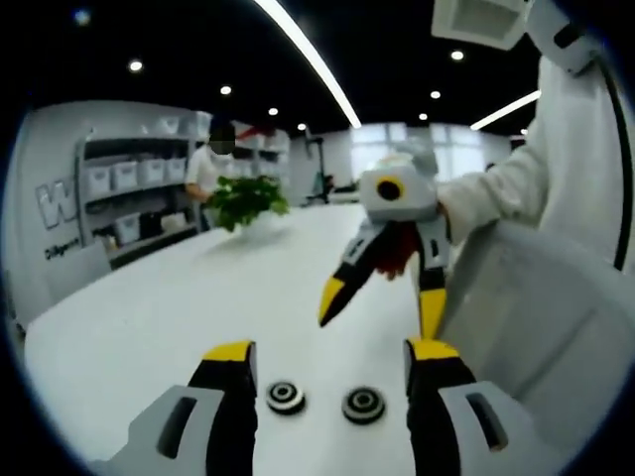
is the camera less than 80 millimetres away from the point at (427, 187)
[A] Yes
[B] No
[B] No
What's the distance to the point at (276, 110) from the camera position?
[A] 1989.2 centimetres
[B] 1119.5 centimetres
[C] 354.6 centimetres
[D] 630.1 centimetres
[C] 354.6 centimetres
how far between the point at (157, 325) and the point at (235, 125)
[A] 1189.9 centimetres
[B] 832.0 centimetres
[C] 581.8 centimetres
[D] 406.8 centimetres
[D] 406.8 centimetres
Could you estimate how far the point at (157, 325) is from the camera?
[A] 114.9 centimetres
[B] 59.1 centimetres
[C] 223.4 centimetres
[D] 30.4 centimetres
[D] 30.4 centimetres
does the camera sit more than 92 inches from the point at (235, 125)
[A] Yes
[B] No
[A] Yes
